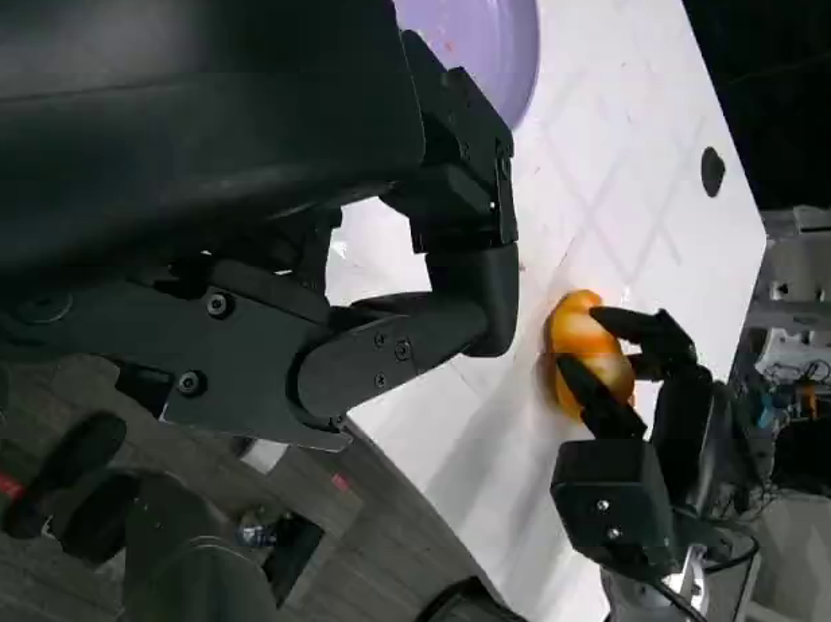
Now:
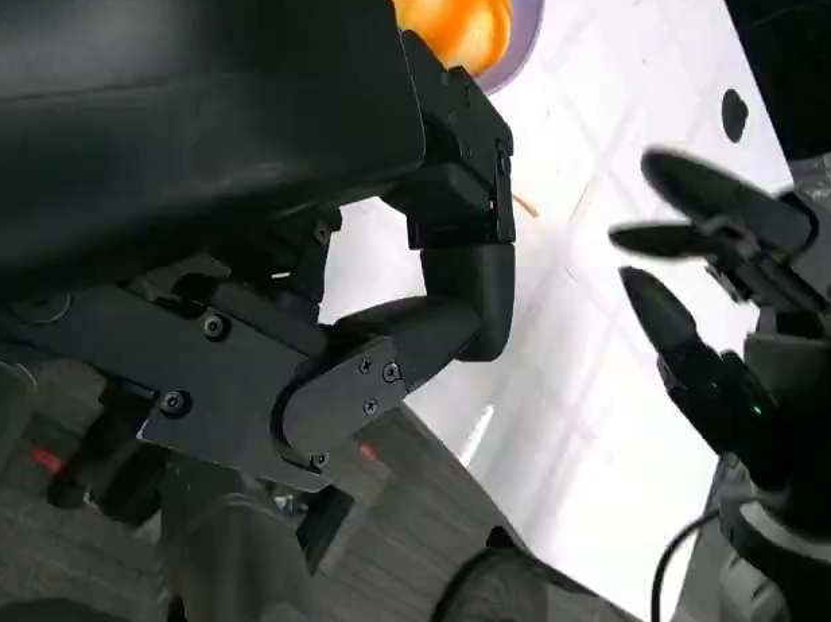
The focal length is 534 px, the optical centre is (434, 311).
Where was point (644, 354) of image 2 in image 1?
hidden
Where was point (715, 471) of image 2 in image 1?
hidden
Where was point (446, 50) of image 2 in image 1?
hidden
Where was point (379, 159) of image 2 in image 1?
on the gripper
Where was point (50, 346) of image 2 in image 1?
on the gripper
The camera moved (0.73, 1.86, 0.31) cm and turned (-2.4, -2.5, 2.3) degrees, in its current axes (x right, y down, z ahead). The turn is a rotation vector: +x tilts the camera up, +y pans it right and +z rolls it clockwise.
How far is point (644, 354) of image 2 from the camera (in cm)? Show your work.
Match in image 1: hidden, so can't triangulate
Depth by eye ≈ 47.9 cm
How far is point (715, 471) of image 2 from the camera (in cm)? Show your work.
Match in image 1: hidden, so can't triangulate
Depth by eye ≈ 58.1 cm
